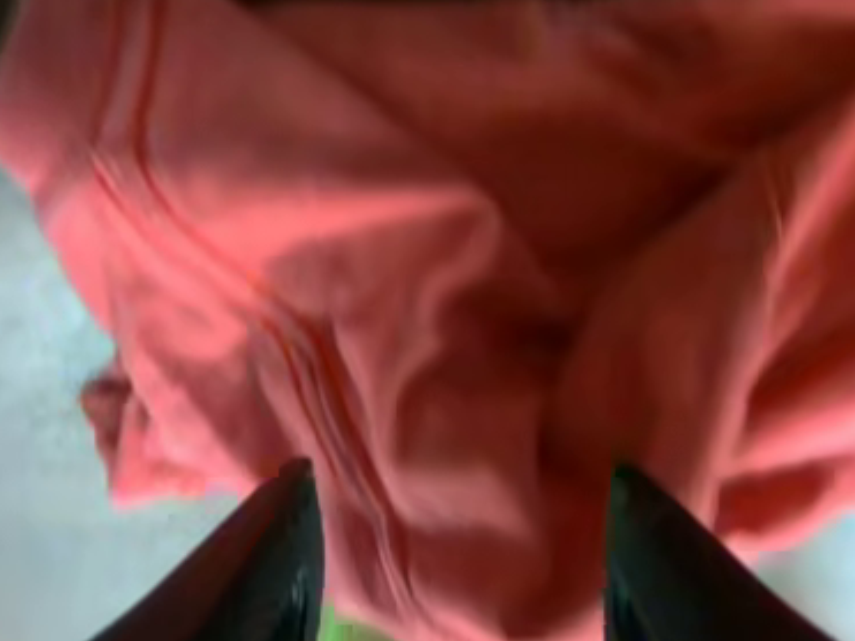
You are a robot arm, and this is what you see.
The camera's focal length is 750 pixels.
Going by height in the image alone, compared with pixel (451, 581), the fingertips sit higher.
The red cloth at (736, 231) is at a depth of 14.6 cm.
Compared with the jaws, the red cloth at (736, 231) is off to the right.
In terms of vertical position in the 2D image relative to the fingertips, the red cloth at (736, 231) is further up.
